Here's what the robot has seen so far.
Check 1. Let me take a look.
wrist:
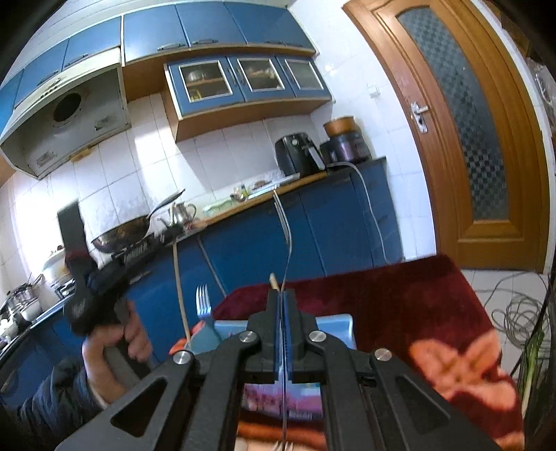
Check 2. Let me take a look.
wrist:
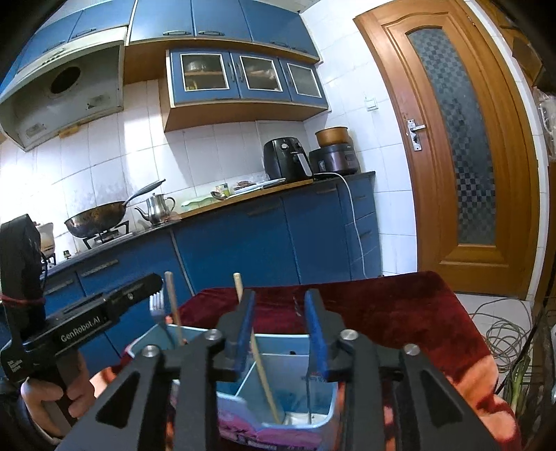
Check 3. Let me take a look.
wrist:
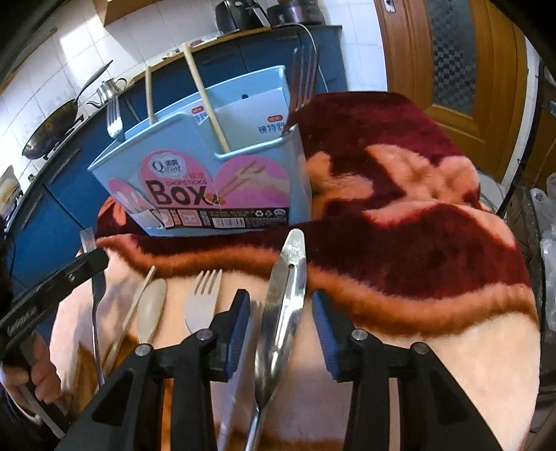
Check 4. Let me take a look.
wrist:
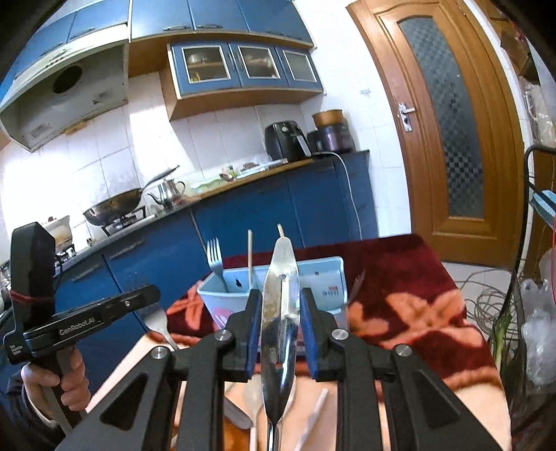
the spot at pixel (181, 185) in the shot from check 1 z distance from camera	1130mm
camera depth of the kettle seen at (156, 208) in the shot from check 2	954mm
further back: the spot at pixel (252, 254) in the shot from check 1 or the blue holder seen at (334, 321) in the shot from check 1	the spot at pixel (252, 254) in the shot from check 1
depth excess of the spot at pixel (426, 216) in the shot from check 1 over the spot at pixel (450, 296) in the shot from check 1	921mm
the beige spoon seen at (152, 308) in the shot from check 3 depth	144mm
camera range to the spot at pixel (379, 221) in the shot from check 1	1244mm
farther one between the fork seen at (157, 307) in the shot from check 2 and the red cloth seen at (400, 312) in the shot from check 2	the red cloth
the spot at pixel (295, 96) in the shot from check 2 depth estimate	1135mm
